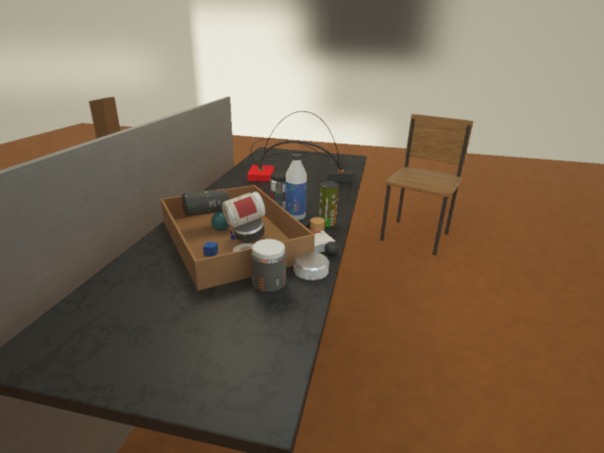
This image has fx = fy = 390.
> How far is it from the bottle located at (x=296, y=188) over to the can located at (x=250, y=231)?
8.9 inches
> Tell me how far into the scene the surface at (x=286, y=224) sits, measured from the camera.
43.4 inches
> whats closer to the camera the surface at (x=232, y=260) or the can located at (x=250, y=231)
the surface at (x=232, y=260)
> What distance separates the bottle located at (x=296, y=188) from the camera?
46.5 inches
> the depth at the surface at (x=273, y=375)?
26.0 inches
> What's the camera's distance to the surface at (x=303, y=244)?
38.0 inches
